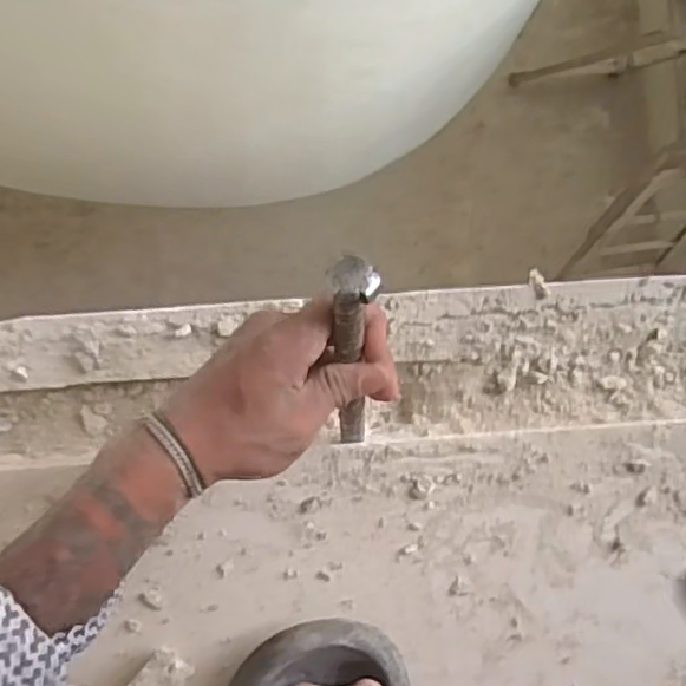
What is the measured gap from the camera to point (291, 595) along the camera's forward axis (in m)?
0.498

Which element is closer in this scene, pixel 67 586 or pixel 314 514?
pixel 67 586

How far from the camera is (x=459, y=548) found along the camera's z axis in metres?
0.506

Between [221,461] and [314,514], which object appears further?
[314,514]

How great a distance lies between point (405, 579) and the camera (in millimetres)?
502

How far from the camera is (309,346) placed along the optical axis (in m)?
0.386

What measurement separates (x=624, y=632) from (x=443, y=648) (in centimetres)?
12.5

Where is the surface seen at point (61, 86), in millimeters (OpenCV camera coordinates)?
(-488, -445, 1306)

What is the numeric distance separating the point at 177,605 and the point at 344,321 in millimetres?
239

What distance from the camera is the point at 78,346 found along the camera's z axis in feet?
1.744

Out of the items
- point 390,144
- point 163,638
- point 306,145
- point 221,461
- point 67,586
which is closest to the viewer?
point 67,586

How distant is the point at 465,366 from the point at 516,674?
0.699 feet

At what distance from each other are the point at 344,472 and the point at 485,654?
0.155 m

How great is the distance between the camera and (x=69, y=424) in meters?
0.559

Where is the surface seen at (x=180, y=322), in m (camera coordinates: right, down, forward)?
(-0.117, -0.014, 0.539)

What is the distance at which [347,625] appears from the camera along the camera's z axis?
1.536ft

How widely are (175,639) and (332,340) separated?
23.9 cm

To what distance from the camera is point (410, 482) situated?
0.504 m

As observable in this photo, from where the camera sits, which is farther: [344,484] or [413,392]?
[413,392]

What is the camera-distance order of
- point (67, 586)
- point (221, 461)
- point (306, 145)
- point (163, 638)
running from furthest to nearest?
point (306, 145)
point (163, 638)
point (221, 461)
point (67, 586)

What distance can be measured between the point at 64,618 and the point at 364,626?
200 mm

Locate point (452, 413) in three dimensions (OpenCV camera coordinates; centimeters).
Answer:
(8.0, 5.2, 54.4)

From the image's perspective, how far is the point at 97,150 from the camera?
1486 mm
